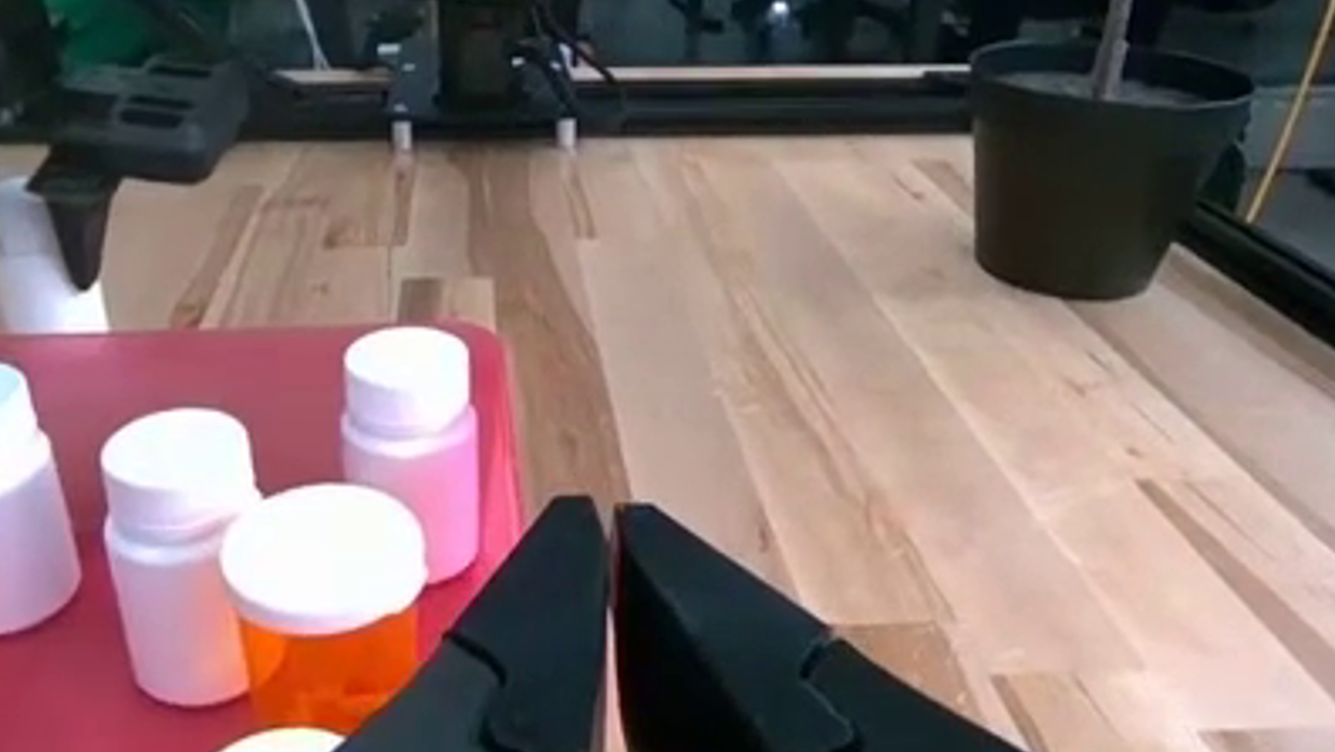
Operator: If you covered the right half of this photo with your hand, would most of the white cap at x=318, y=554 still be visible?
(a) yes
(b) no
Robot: a
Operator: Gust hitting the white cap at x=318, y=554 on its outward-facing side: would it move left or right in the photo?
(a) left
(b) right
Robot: b
